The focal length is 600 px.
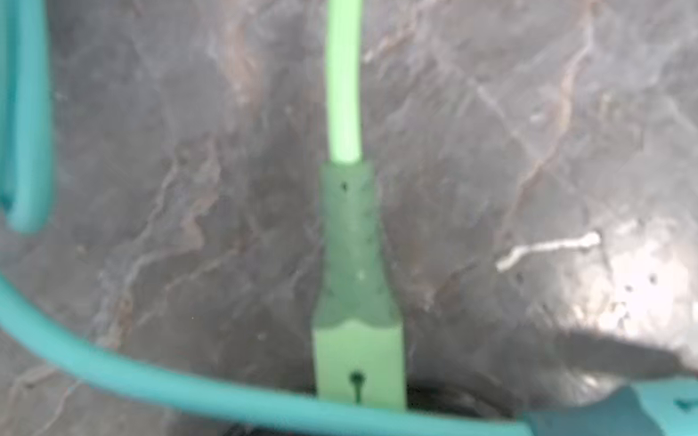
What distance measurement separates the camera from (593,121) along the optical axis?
82mm

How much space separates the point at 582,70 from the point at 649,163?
1.6 cm

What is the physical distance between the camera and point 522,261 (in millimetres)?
88

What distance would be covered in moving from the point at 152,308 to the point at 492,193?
0.053 metres

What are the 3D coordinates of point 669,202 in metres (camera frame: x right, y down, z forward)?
(0.047, -0.002, 0.085)

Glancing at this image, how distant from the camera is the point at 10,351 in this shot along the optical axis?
9.7cm

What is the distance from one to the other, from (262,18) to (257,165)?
0.019m

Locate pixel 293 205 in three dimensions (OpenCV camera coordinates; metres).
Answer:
(-0.008, -0.002, 0.088)

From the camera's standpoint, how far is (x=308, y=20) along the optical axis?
8.0 centimetres

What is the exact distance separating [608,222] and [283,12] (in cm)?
5.4

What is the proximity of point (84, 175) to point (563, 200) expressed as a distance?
0.069 meters

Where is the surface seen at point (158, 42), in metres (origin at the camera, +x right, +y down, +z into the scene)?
(-0.026, -0.023, 0.083)

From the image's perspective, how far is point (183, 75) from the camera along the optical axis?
0.084m

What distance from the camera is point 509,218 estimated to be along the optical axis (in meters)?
0.087

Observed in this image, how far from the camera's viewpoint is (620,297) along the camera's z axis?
0.292 ft

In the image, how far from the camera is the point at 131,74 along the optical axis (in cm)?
8.4

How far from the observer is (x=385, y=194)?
8.7 centimetres
